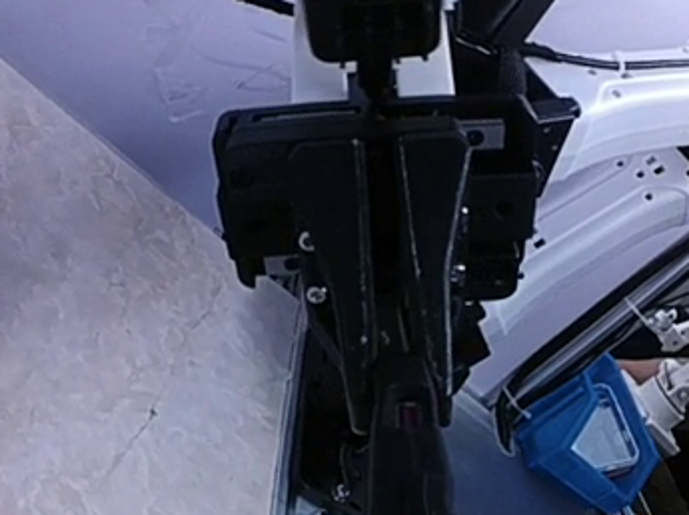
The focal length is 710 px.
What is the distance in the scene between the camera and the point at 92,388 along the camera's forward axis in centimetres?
39.2

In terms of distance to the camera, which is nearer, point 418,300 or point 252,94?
point 418,300

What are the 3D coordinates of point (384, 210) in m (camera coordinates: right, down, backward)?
(0.011, -0.013, -0.198)

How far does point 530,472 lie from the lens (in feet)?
2.487

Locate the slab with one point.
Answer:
(402,500)

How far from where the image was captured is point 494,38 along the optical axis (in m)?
0.269

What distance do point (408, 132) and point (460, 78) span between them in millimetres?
93

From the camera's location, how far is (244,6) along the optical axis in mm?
614

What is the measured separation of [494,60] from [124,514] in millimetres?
287

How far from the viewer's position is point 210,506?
1.293 ft

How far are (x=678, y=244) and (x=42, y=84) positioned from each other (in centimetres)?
67.9

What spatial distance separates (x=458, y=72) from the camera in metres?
0.278

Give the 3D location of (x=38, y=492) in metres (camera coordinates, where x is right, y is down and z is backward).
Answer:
(-0.153, 0.113, -0.314)

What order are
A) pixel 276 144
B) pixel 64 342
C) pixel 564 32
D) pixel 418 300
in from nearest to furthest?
pixel 418 300, pixel 276 144, pixel 64 342, pixel 564 32

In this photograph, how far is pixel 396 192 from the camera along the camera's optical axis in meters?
0.199

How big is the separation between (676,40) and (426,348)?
591 millimetres

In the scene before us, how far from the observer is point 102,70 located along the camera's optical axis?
2.098 ft

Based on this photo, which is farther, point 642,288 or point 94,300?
point 642,288
